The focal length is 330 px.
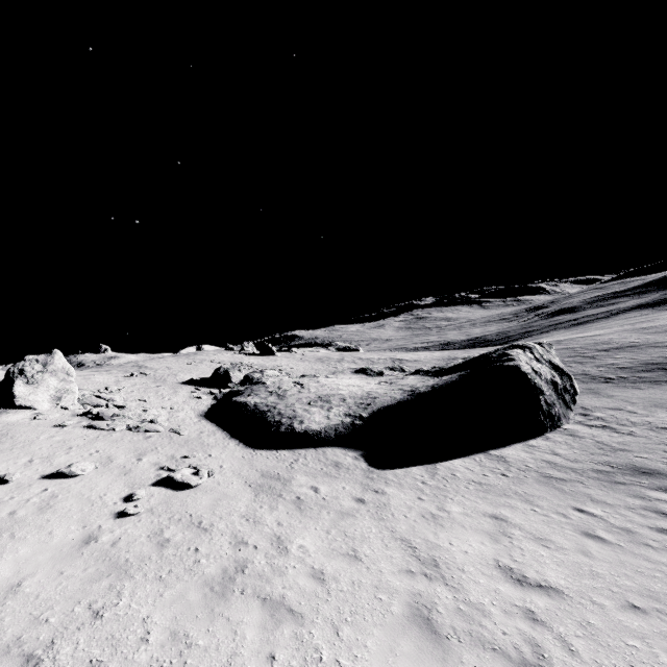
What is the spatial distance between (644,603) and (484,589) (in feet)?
9.43

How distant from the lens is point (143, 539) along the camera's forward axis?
8688 mm

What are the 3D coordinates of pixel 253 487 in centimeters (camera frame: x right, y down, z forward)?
(-293, 565, 1226)

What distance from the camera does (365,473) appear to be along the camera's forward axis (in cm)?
1393

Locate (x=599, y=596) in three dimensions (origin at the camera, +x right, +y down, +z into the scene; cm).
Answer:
(527, 521, 660)

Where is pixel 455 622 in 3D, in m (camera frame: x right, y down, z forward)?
(2.21, 5.21, 6.01)

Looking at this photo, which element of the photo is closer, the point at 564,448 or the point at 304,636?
the point at 304,636

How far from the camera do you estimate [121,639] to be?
5699 mm

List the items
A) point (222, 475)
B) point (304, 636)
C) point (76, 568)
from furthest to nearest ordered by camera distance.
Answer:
point (222, 475) > point (76, 568) > point (304, 636)

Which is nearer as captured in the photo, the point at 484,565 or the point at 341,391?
the point at 484,565

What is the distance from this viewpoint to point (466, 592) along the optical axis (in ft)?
22.3

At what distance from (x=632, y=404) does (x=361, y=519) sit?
75.4ft

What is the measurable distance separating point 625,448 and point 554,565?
1202cm

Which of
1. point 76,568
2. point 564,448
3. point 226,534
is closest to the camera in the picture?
point 76,568

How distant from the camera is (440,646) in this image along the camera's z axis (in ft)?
18.1

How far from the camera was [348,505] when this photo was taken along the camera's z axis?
10.9 meters

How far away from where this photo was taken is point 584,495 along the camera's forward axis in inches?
451

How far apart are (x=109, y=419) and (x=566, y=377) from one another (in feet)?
93.9

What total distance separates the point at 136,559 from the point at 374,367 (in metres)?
32.2

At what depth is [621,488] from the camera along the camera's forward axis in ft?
38.9

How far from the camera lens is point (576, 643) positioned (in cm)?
553

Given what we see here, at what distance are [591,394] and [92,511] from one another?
3220cm

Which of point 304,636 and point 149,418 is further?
point 149,418
